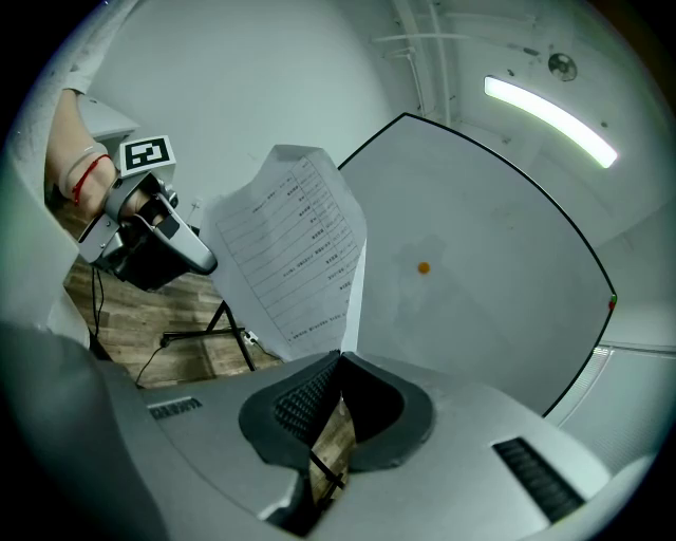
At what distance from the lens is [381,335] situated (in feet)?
1.498

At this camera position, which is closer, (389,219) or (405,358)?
(405,358)

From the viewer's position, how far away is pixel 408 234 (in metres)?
0.479

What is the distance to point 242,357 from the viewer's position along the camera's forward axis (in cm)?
106.6

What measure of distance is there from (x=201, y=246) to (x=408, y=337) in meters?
0.503

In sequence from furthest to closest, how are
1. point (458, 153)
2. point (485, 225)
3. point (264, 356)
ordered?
1. point (264, 356)
2. point (458, 153)
3. point (485, 225)

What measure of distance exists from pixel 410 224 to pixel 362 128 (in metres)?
2.226

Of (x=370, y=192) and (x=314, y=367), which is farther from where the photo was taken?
(x=370, y=192)

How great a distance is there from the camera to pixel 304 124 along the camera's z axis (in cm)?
140.2

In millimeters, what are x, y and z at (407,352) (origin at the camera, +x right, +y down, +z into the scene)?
(194, 238, 417)

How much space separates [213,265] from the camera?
6.48 inches

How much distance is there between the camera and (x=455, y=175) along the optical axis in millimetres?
443

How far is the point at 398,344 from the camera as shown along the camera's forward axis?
43.1 cm

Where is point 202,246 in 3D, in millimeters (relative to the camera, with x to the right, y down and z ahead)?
(-159, -28, 149)

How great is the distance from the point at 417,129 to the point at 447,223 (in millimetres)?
486

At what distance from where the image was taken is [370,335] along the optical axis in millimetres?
472

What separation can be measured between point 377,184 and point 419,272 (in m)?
0.362
